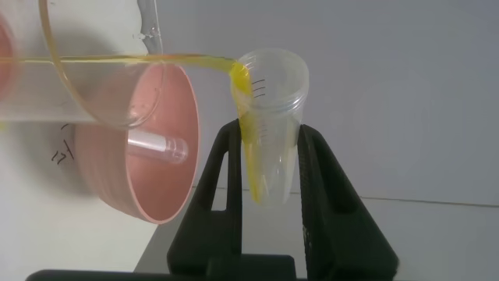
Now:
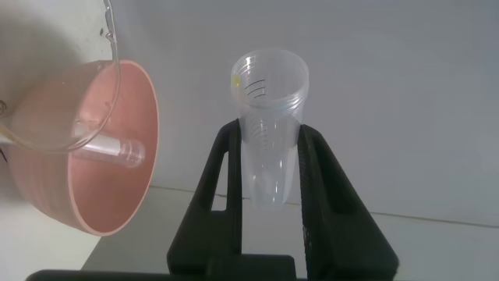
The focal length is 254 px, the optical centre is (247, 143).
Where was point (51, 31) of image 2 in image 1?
[101, 43]
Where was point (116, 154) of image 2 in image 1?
[163, 150]
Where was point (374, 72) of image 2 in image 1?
[414, 48]
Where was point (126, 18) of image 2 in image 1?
[163, 25]
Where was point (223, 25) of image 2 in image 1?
[253, 19]
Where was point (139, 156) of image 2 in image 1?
[182, 153]
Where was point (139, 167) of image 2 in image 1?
[183, 163]
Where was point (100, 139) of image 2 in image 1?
[148, 136]
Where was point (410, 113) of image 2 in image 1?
[460, 88]
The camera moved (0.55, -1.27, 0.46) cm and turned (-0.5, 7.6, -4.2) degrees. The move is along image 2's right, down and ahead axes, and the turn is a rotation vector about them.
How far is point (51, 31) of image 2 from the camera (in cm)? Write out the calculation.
Match in image 1: (101, 43)
Lens distortion: small
Corrected for the turn = (101, 43) rotated by (0.5, -7.6, 4.2) degrees = (60, 18)
Disparity in y = 18 - 31 = -13 px
Pixels from centre = 18 - 143 = -125 px
Depth = (focal length · move down - pixels from centre · move ahead) / disparity = (254 · (-1.27) - (-125) · 0.46) / (-13) = (-322.58 - (-57.5)) / (-13) = -265.08 / (-13) = 20.4 cm
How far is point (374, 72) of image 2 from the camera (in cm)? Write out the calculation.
Match in image 1: (414, 48)
Lens distortion: small
Corrected for the turn = (414, 48) rotated by (0.5, -7.6, 4.2) degrees = (376, 63)
Disparity in y = 63 - 72 = -9 px, too small to triangulate
Estimated depth ≈ 30.5 cm
